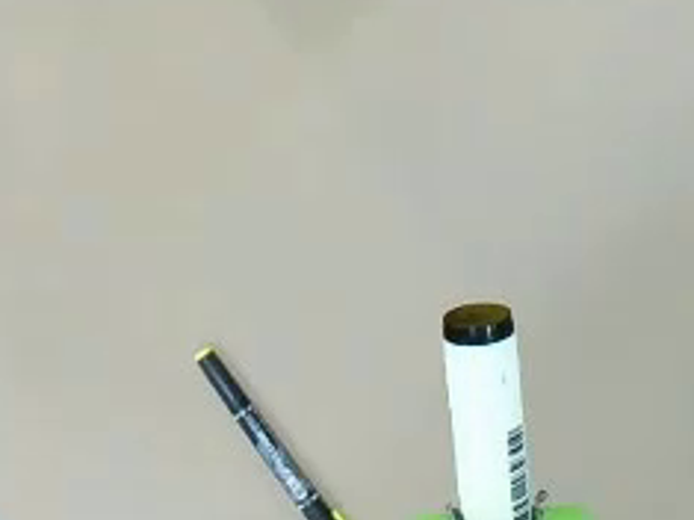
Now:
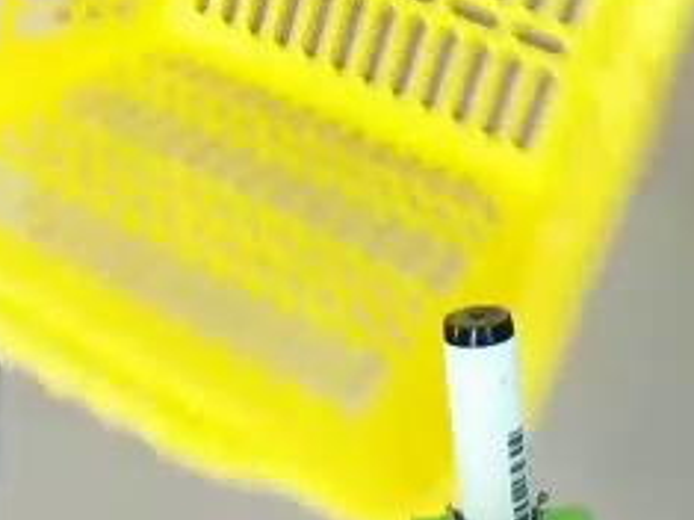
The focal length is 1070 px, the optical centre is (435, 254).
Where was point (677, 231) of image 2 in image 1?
out of view
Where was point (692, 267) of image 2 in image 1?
out of view
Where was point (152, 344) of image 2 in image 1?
out of view
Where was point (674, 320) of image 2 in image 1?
out of view
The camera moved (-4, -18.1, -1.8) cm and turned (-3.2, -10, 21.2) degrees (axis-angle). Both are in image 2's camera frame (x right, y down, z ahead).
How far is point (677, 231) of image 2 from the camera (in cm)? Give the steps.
Match in image 1: out of view, so can't triangulate
Estimated depth ≈ 42.0 cm
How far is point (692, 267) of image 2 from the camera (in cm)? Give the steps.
Match in image 1: out of view, so can't triangulate
Estimated depth ≈ 42.3 cm
